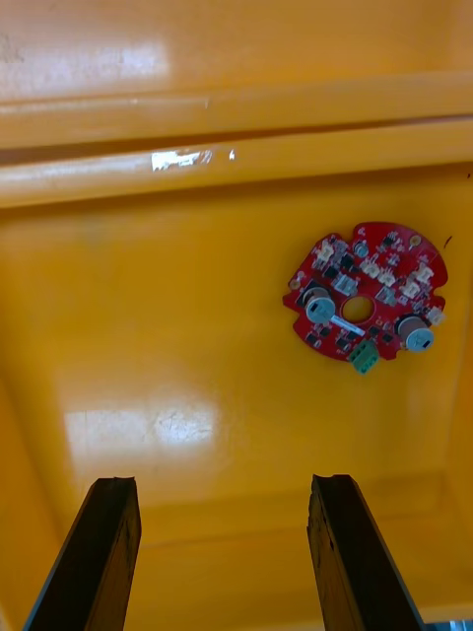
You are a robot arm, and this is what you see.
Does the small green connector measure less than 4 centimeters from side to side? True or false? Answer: true
